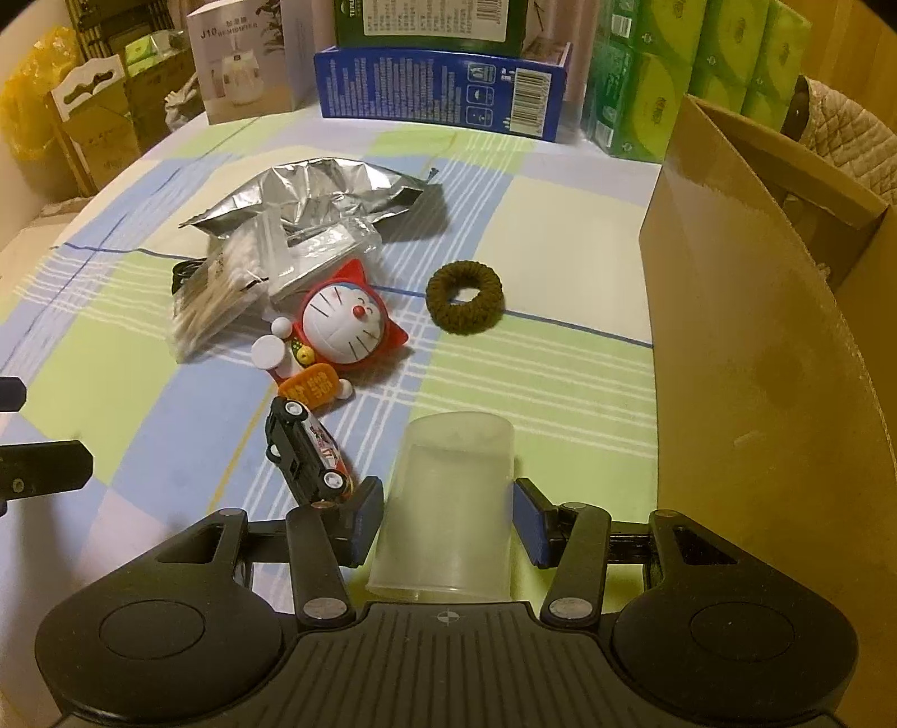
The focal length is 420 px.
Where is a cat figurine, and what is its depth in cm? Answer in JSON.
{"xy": [343, 320], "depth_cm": 18.4}
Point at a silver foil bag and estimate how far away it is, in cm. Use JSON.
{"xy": [319, 193], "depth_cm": 26.4}
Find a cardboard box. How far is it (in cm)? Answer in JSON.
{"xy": [437, 87], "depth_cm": 35.9}
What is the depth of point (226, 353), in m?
0.222
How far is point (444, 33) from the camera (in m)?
0.307
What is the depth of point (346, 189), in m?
0.264
